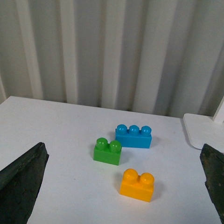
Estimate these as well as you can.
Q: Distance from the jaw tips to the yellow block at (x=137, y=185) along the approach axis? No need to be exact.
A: 165 millimetres
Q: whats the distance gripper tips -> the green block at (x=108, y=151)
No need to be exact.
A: 341 millimetres
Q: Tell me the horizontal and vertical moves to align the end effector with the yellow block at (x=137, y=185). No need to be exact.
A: 55 millimetres right, 233 millimetres down
